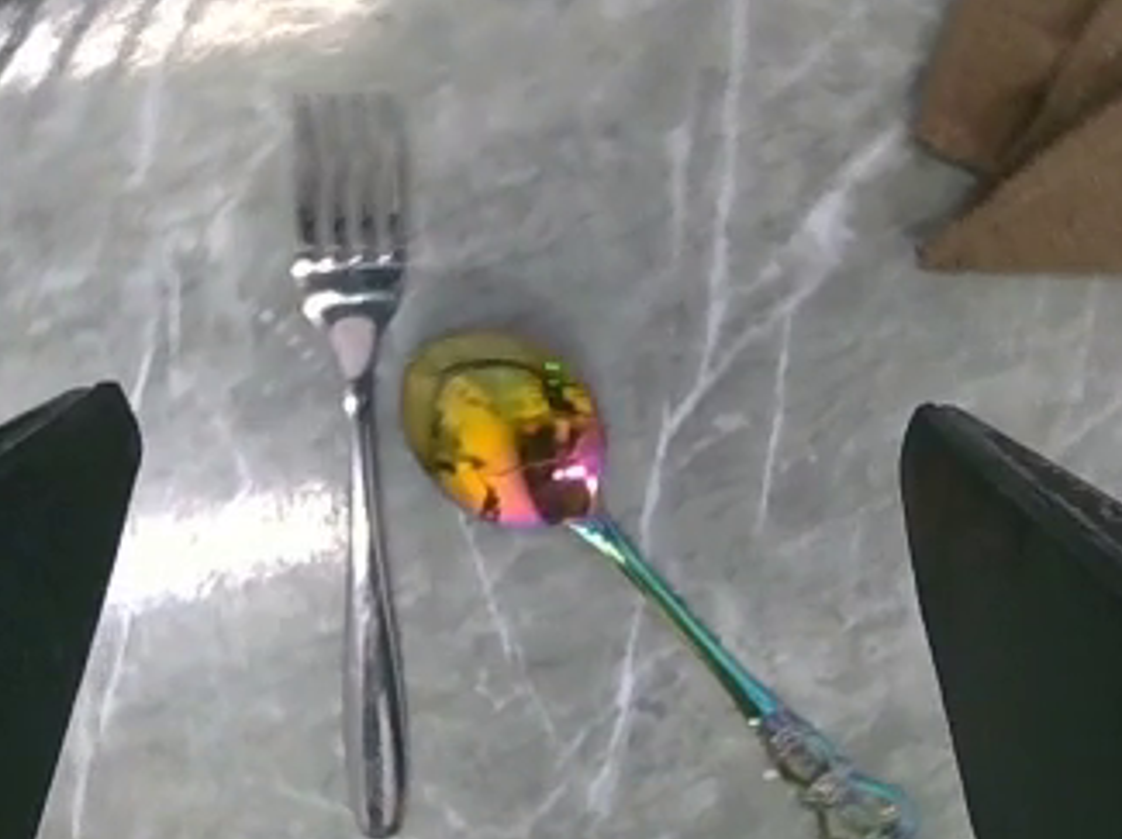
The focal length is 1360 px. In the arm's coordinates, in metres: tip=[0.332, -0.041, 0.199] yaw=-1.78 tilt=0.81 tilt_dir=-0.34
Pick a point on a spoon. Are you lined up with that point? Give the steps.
Spoon: at (495, 416)
Going straight down, the gripper lands at: (439, 280)
Error right in the image ≈ 0.011 m
Error up in the image ≈ -0.027 m
Image right, in the arm's axes = (cos(yaw), sin(yaw)) = (cos(-1.78), sin(-1.78)) = (-0.208, -0.978)
Image up, in the arm's axes = (-sin(yaw), cos(yaw)) = (0.978, -0.208)
Move = error right × image right + error up × image up = 0.011 × (-0.208, -0.978) + (-0.027) × (0.978, -0.208) = (-0.029, -0.005) m
New position = tip + move = (0.332, -0.041) + (-0.029, -0.005) = (0.303, -0.046) m
Distance to move = √((-0.029)² + (-0.005)²) = 0.029 m
Lined up (within 0.02 m)? 0.029 ≥ 0.02, so no
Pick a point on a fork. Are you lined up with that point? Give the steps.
Fork: at (350, 139)
Going straight down, the gripper lands at: (439, 280)
Error right in the image ≈ -0.023 m
Error up in the image ≈ 0.034 m
Image right, in the arm's axes = (cos(yaw), sin(yaw)) = (cos(-1.78), sin(-1.78)) = (-0.208, -0.978)
Image up, in the arm's axes = (-sin(yaw), cos(yaw)) = (0.978, -0.208)
Move = error right × image right + error up × image up = -0.023 × (-0.208, -0.978) + 0.034 × (0.978, -0.208) = (0.038, 0.015) m
New position = tip + move = (0.332, -0.041) + (0.038, 0.015) = (0.370, -0.026) m
Distance to move = √(0.038² + 0.015²) = 0.041 m
Lined up (within 0.02 m)? 0.041 ≥ 0.02, so no
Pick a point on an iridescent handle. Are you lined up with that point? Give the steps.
Iridescent handle: at (864, 820)
Going straight down, the gripper lands at: (439, 280)
Error right in the image ≈ 0.116 m
Error up in the image ≈ -0.149 m
Image right, in the arm's axes = (cos(yaw), sin(yaw)) = (cos(-1.78), sin(-1.78)) = (-0.208, -0.978)
Image up, in the arm's axes = (-sin(yaw), cos(yaw)) = (0.978, -0.208)
Move = error right × image right + error up × image up = 0.116 × (-0.208, -0.978) + (-0.149) × (0.978, -0.208) = (-0.170, -0.082) m
New position = tip + move = (0.332, -0.041) + (-0.170, -0.082) = (0.162, -0.123) m
Distance to move = √((-0.170)² + (-0.082)²) = 0.189 m
Lined up (within 0.02 m)? 0.189 ≥ 0.02, so no
